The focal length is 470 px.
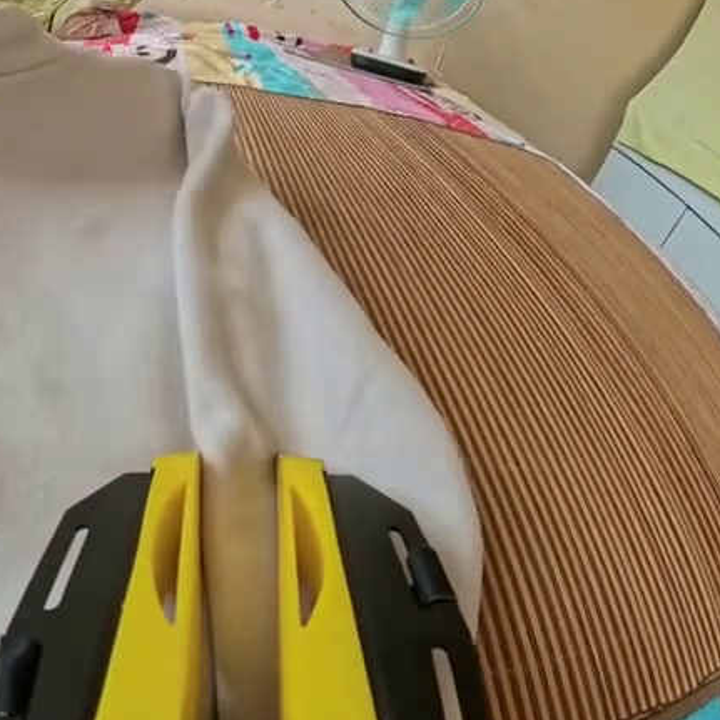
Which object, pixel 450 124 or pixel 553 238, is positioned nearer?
pixel 553 238

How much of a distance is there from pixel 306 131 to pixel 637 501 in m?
0.56

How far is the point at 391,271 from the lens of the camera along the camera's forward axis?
0.38 m

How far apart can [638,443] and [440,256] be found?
224 mm

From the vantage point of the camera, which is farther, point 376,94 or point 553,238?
point 376,94

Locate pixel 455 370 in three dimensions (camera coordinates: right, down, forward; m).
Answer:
(0.062, 0.005, 0.310)

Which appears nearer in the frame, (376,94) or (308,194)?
(308,194)

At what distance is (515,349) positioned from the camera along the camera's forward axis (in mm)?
357

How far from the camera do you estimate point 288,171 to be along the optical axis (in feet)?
1.52

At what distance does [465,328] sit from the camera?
352 mm

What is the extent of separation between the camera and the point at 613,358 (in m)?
0.42

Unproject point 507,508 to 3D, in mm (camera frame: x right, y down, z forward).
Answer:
(80, 74, 239)

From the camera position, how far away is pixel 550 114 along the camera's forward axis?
1781 mm

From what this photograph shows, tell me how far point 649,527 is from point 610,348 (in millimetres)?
197

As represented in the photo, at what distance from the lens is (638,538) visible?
265mm

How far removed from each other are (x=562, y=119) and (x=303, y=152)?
1.74 metres

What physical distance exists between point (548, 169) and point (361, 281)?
2.502 ft

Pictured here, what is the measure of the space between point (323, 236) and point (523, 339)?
0.17 meters

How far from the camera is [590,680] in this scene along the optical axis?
182mm

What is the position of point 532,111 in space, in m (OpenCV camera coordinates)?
(0.713, -0.989, 1.752)

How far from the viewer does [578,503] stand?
0.866ft

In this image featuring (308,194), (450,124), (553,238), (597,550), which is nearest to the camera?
(597,550)

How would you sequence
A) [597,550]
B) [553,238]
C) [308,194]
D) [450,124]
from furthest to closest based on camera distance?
1. [450,124]
2. [553,238]
3. [308,194]
4. [597,550]
